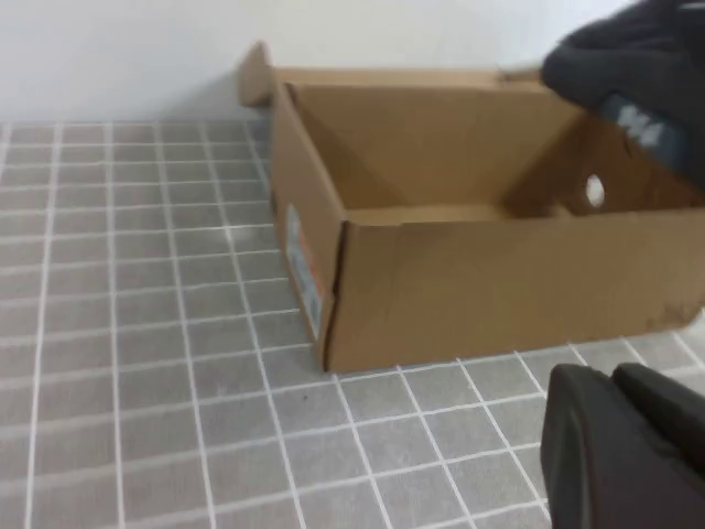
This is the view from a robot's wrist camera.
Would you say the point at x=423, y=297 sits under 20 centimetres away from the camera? No.
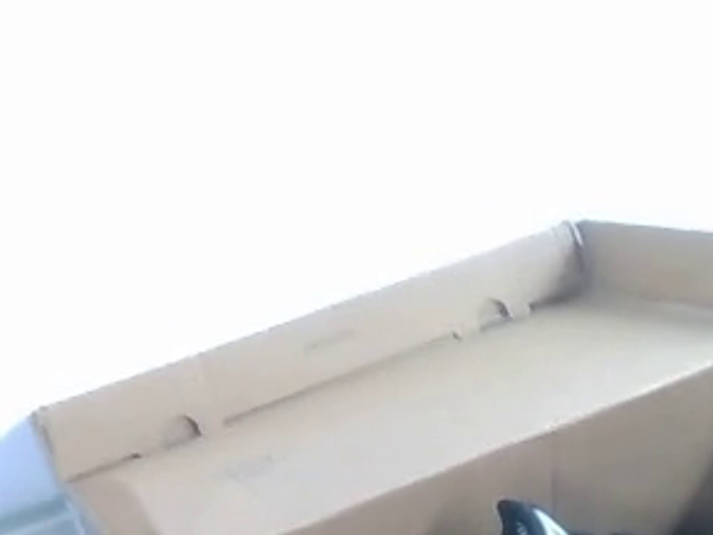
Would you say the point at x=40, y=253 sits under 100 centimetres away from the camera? Yes.
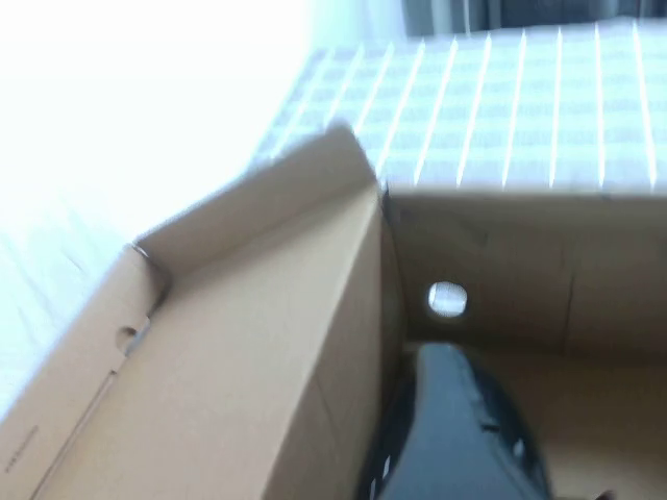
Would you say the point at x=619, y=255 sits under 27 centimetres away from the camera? No.
